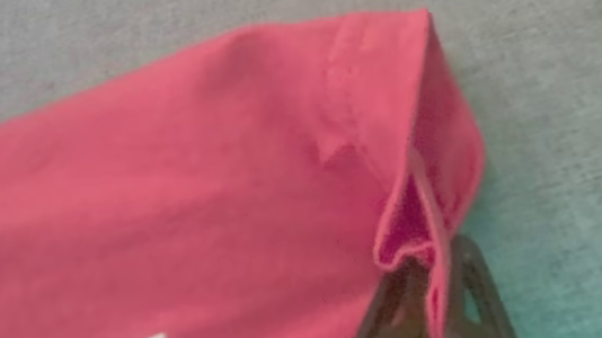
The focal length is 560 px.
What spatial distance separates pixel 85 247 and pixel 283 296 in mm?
42

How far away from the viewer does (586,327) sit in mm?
87

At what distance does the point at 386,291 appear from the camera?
0.087 m

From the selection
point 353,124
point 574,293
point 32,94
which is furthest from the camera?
point 32,94

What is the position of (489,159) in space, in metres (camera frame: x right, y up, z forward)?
(0.038, 0.002, 0.110)

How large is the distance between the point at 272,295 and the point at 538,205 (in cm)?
5.4

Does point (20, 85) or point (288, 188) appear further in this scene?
point (20, 85)

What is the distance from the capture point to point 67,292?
4.65 inches

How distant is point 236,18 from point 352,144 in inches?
2.39

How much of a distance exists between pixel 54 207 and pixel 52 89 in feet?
0.152

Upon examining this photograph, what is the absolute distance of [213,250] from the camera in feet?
0.367

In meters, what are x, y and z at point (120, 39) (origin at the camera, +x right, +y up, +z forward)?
(-0.047, 0.034, 0.164)

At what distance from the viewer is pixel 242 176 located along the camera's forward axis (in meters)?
0.117

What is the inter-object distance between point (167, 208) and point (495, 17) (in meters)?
0.085

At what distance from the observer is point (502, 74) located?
119 mm

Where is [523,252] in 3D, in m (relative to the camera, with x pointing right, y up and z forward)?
(0.041, -0.016, 0.098)

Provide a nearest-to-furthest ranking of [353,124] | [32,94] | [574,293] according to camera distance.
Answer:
[574,293]
[353,124]
[32,94]

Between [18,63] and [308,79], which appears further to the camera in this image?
[18,63]

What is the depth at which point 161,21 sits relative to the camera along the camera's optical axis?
0.163m

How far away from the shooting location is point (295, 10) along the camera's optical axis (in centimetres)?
15.0

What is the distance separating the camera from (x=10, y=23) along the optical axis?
0.185 m

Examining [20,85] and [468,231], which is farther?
[20,85]
